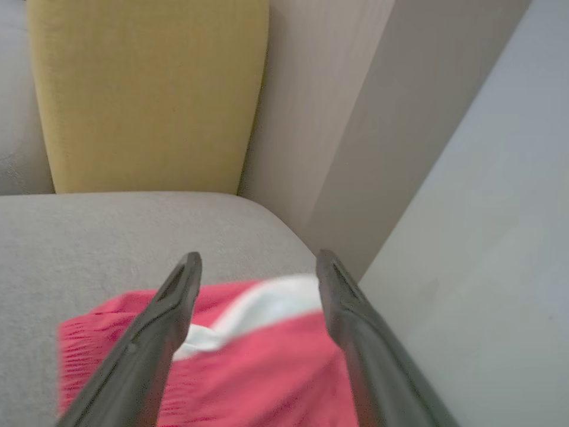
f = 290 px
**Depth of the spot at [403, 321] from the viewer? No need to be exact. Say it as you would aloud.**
Fifty-seven centimetres

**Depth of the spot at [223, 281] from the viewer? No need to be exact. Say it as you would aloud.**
Twenty-six centimetres

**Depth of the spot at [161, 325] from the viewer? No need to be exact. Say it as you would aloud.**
Seven centimetres

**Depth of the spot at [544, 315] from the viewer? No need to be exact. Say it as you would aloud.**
Forty-one centimetres

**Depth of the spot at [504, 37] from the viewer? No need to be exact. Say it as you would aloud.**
Forty-one centimetres

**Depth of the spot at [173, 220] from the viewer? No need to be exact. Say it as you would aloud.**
Thirty-two centimetres

